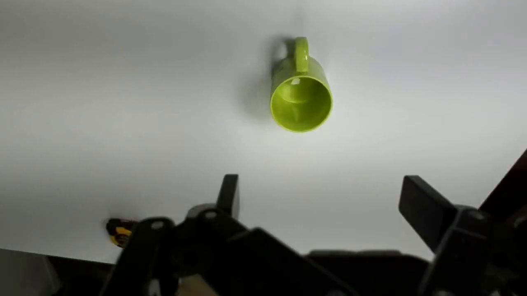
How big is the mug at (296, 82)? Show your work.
Actual size: about 14.3 cm
Edges: (288, 39), (306, 131)
Size in pixels = sqrt((306 - 288)^2 + (131 - 39)^2) = 94 px
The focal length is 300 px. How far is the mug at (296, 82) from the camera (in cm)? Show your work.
Distance = focal length * actual size / size in pixels = 300 * 14.3 / 94 = 45.6 cm
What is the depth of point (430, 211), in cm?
13.2
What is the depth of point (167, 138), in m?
0.56
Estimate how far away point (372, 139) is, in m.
0.55
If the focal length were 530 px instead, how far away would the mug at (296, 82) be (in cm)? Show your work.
Distance = focal length * actual size / size in pixels = 530 * 14.3 / 94 = 80.6 cm
